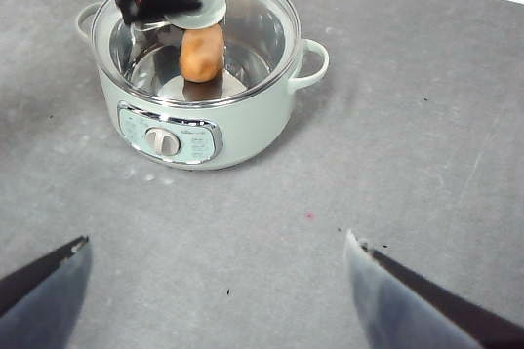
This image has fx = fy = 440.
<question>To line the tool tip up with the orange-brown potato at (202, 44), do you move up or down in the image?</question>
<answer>up</answer>
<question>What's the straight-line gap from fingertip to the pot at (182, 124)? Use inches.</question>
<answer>13</answer>
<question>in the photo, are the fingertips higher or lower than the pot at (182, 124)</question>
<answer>lower</answer>
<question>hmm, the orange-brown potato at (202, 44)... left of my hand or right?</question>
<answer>left</answer>
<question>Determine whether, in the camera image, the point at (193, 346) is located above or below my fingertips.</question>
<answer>below</answer>
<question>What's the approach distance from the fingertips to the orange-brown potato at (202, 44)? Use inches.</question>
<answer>17</answer>
